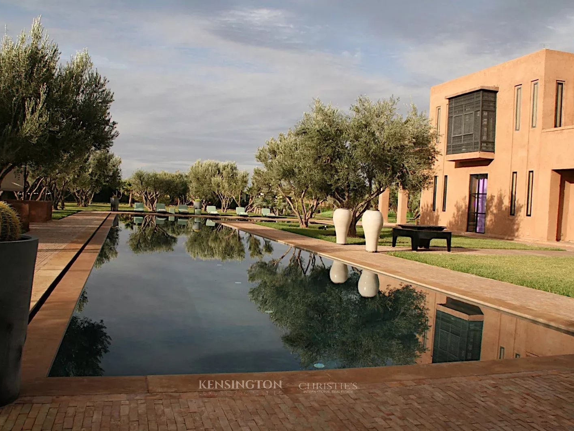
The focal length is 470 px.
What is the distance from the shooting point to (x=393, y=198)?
46881mm

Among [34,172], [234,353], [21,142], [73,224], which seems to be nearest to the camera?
[234,353]

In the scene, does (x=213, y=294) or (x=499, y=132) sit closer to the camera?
(x=213, y=294)

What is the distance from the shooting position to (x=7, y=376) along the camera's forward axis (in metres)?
3.01

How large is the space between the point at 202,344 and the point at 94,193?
43.1m

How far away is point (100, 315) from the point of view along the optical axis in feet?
19.3

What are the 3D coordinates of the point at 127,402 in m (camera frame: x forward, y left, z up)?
(3.14, 1.07, -1.25)

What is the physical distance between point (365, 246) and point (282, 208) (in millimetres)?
20230

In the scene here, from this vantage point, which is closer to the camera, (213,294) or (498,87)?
(213,294)

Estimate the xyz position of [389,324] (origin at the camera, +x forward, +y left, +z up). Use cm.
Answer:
(609, -132, -140)

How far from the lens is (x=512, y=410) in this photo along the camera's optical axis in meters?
3.36

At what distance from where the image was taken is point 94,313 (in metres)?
5.97

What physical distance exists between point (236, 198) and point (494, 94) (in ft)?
83.6

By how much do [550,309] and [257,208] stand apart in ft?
123

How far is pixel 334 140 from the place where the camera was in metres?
16.9

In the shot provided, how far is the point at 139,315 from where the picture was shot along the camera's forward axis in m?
6.02

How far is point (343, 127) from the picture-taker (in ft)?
55.3

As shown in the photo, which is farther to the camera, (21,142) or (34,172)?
(34,172)

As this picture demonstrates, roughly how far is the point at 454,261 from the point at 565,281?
293 cm

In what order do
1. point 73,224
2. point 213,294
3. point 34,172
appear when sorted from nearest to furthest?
point 213,294 < point 73,224 < point 34,172

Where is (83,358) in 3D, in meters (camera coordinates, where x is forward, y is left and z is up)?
(4.30, 1.87, -1.31)

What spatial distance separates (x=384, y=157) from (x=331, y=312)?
1022 cm

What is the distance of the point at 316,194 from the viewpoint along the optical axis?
1979 cm
